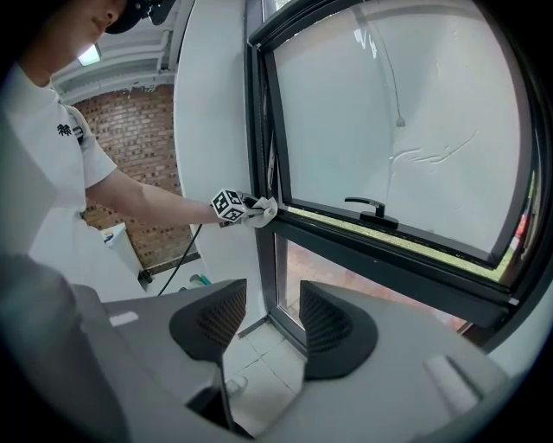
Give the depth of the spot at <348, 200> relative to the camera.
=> around 35.3cm
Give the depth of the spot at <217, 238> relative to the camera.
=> around 49.1cm
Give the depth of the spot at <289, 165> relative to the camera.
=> around 51.2cm
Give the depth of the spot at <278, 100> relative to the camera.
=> around 39.9cm
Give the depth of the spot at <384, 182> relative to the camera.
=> around 27.9cm
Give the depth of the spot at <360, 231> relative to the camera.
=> around 31.0cm
